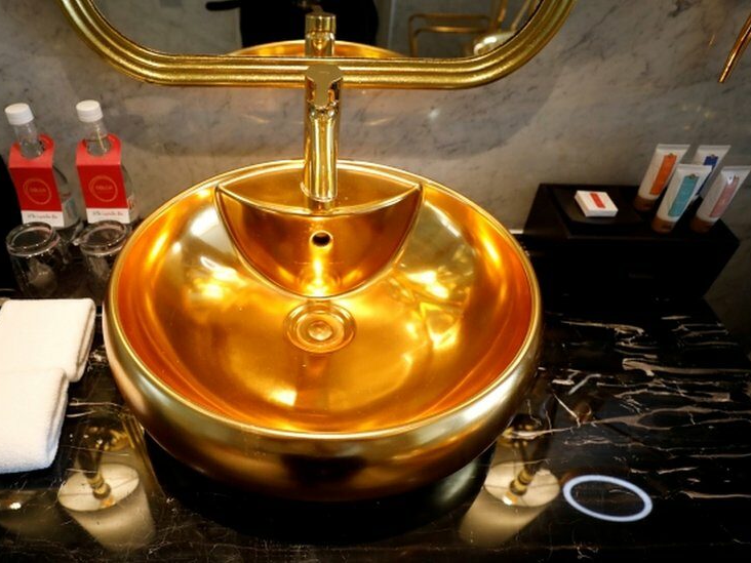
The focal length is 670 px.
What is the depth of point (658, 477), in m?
0.627
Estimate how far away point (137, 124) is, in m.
0.775
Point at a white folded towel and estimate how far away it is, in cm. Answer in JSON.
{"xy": [1, 424], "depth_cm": 61.1}
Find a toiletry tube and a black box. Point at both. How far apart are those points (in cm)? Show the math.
Toiletry tube: pixel (679, 195), depth ~ 71.9 cm
Black box: pixel (619, 249), depth ~ 74.2 cm
Gap in the image plane ~ 8.0 cm
Depth gap = 74.2 - 71.9 = 2.3 cm
Total distance = sqrt(gap in the image plane**2 + depth gap**2) = sqrt(8.0**2 + 2.3**2) = 8.3 cm
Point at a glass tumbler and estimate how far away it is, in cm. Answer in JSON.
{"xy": [102, 253], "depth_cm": 74.9}
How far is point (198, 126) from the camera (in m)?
0.778
